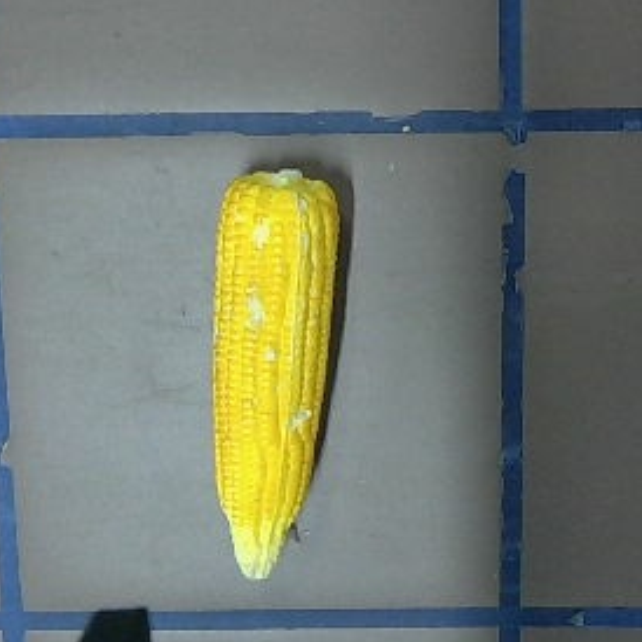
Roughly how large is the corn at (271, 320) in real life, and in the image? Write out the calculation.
True size ≈ 18.4 cm
Edge pixels: (256, 577), (281, 171)
Size in the image = sqrt((281 - 256)^2 + (577 - 171)^2) = 407 px
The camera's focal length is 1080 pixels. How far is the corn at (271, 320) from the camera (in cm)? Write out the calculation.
Depth = focal length * true size / size in the image = 1080 * 18.4 / 407 = 48.8 cm
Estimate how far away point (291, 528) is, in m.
0.517
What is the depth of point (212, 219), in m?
0.492
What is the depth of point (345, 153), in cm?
48.6
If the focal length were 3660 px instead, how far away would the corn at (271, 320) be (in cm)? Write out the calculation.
Depth = focal length * true size / size in the image = 3660 * 18.4 / 407 = 165.5 cm
